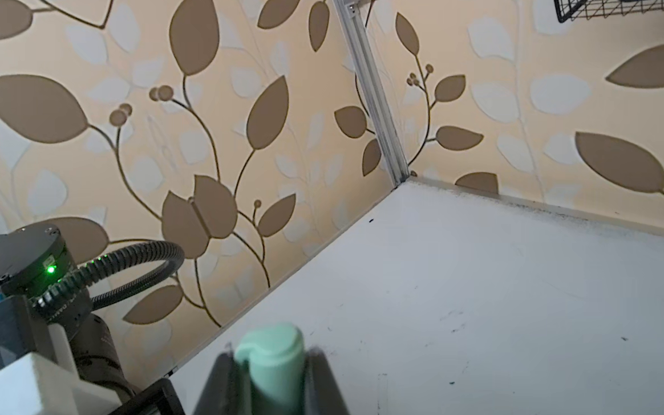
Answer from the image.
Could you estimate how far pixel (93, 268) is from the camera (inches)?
It's roughly 7.0 in from the lens.
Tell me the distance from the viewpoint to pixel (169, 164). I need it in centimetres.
I'd estimate 66.7 cm.
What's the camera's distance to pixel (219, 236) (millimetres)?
Its depth is about 758 mm.
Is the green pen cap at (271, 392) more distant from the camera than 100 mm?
no
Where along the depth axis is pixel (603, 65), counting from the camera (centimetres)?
Maybe 55.7 cm.
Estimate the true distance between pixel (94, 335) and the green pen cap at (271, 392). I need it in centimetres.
Around 21.3 cm, point to point.
